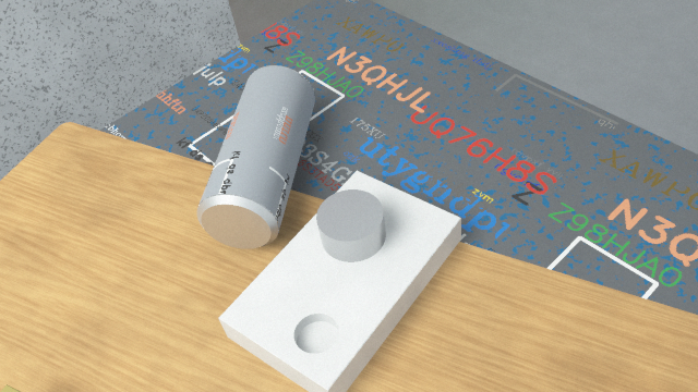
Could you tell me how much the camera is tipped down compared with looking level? ~48 deg
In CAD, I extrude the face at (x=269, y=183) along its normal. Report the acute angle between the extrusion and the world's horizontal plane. ~39 deg
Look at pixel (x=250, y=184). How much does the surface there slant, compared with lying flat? ~25 deg
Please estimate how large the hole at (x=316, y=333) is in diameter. ~0.025 metres
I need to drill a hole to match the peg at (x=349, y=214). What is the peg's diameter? ~0.040 metres
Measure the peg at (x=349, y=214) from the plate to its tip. ~0.021 metres
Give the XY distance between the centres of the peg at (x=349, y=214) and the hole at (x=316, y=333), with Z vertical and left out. ~0.070 metres
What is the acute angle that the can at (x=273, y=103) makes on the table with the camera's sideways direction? ~81 deg
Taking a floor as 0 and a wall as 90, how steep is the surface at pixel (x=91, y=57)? ~90 deg
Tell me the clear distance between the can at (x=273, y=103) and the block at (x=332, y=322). ~0.013 metres
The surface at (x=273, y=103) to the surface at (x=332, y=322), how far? ~0.162 metres
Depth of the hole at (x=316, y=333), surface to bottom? ~0.009 metres
